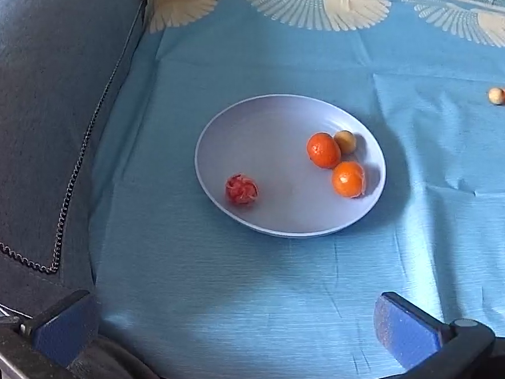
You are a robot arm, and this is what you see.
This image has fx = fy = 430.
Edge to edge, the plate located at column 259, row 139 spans 20 centimetres.
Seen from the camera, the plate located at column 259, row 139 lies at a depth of 46 centimetres.
